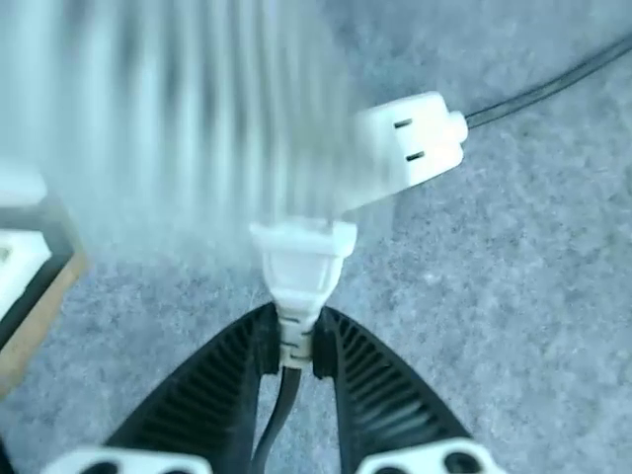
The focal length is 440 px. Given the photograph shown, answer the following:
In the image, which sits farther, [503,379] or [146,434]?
[503,379]

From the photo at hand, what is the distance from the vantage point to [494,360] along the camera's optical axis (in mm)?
174

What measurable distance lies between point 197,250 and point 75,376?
0.205 feet

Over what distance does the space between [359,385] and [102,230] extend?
0.113m

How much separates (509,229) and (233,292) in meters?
0.108

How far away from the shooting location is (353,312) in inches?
6.64

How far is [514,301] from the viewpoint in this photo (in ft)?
0.570

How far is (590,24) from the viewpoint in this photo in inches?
6.80

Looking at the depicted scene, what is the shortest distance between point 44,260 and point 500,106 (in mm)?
174

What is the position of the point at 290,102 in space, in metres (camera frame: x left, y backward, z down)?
(0.014, -0.164, -0.050)

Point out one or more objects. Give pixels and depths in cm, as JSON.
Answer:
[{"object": "socket", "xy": [411, 146], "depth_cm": 14.8}, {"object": "white two-prong plug", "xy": [300, 259], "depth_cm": 11.8}]

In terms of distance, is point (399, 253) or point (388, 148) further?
point (399, 253)

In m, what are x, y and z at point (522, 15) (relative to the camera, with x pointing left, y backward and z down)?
(-0.074, -0.170, -0.085)

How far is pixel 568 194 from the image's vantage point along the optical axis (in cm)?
17.4

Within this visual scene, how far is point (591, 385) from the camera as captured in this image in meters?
0.177

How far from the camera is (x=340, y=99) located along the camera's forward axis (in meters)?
0.165

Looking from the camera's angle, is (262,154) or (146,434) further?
(262,154)

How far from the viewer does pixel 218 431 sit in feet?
0.275
